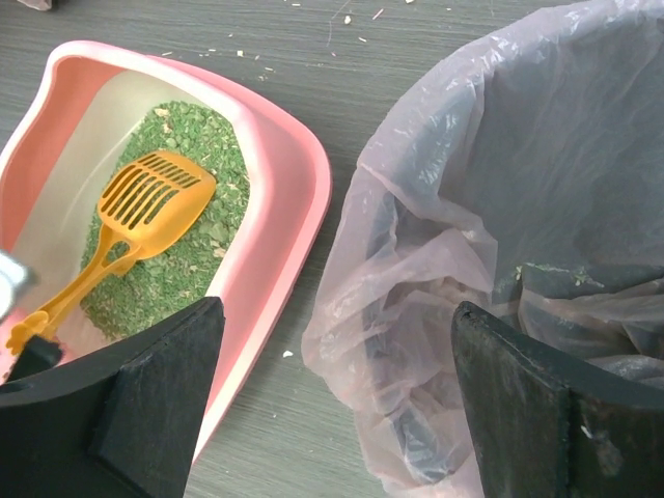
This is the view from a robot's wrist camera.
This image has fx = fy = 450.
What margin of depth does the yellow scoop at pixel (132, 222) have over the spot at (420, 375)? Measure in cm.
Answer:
24.2 cm
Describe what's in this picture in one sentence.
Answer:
A yellow-orange slotted scoop rests in a pink and white tray of green granules, next to a bin lined with a translucent plastic bag, with two dark gripper fingers in the foreground.
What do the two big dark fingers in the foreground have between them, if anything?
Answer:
Nothing, they're open and empty.
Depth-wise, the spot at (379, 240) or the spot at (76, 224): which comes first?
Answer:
the spot at (379, 240)
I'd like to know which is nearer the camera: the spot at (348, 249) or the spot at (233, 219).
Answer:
the spot at (348, 249)
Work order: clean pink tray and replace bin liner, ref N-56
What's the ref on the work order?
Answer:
The work order ref is N-56.
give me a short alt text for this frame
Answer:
Open gripper above a pink litter tray with a scoop and a bag-lined bin.
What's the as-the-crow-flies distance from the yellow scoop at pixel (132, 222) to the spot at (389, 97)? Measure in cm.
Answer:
28.0 cm
